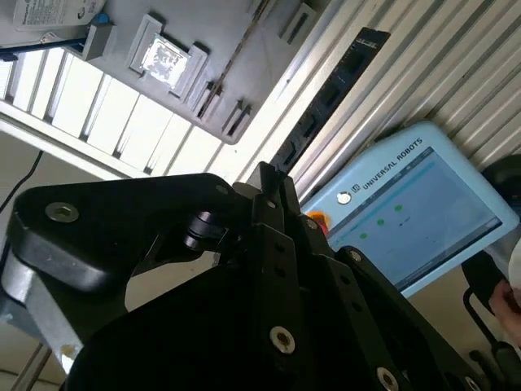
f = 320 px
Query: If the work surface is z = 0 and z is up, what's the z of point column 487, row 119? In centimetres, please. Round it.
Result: Approx. 0 cm.
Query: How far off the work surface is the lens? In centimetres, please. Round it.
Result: Approx. 35 cm.
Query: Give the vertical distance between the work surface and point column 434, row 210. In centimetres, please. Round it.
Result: Approx. 3 cm.
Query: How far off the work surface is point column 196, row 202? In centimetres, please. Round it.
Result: Approx. 27 cm.
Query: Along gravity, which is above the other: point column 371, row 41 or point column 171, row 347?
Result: Point column 171, row 347.
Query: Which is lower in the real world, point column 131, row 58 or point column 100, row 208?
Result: Point column 131, row 58.
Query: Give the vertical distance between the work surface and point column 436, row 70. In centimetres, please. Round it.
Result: Approx. 0 cm.
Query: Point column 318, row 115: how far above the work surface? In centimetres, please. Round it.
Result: Approx. 21 cm.
